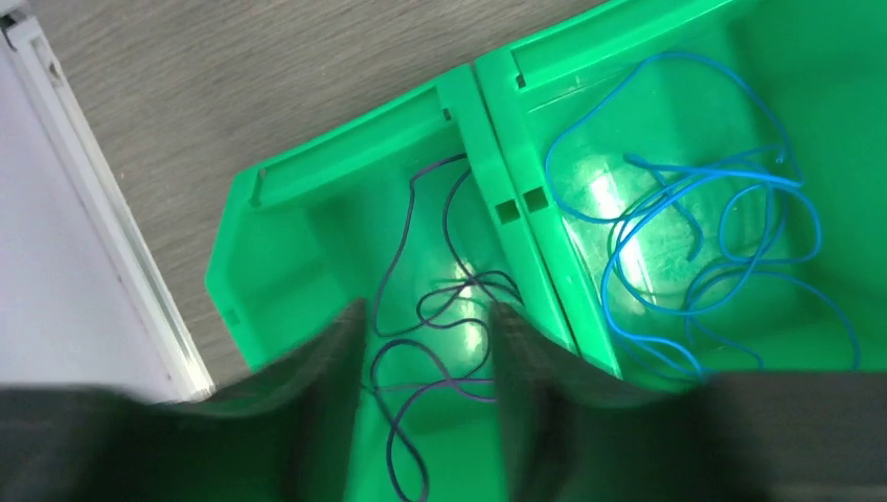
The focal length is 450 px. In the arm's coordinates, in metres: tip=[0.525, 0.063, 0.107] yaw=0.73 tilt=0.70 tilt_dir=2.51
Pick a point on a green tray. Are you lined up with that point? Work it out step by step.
Green tray: at (796, 46)
Where the gripper would land if lowered vertically: (465, 255)
Error right in the picture: about 0.123 m
Error up in the picture: about 0.088 m
Picture right, in the arm's axes = (cos(yaw), sin(yaw)) = (cos(0.73), sin(0.73)) = (0.745, 0.667)
Picture up, in the arm's axes = (-sin(yaw), cos(yaw)) = (-0.667, 0.745)
Move = error right * picture right + error up * picture up = 0.123 * (0.745, 0.667) + 0.088 * (-0.667, 0.745) = (0.033, 0.148) m
Target = tip + move = (0.525, 0.063) + (0.033, 0.148) = (0.558, 0.211) m
Distance to move = sqrt(0.033^2 + 0.148^2) = 0.152 m
Lined up (within 0.02 m)? 0.152 >= 0.02, so no
